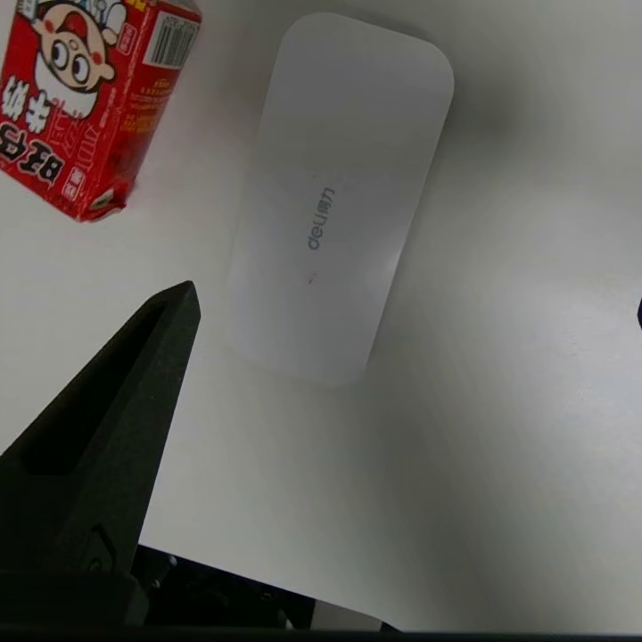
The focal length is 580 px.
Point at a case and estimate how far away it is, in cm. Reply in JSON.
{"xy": [338, 201], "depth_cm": 24.0}
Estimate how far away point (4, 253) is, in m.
0.274
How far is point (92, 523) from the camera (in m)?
0.078
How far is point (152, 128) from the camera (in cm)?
22.5
